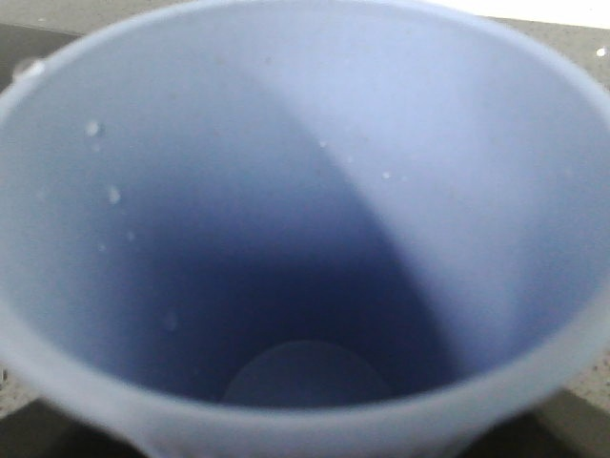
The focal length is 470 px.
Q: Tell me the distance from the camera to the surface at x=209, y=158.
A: 10.5 centimetres from the camera.
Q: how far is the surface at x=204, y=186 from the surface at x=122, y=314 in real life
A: About 3.3 centimetres apart.
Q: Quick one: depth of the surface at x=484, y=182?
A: 9.6 centimetres or so.
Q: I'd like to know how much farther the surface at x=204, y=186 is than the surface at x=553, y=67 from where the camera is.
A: The surface at x=204, y=186 is 2.8 centimetres farther back.
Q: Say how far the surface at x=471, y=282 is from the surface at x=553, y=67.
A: 4.6 centimetres
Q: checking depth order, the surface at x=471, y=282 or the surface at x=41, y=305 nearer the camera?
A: It's the surface at x=41, y=305.
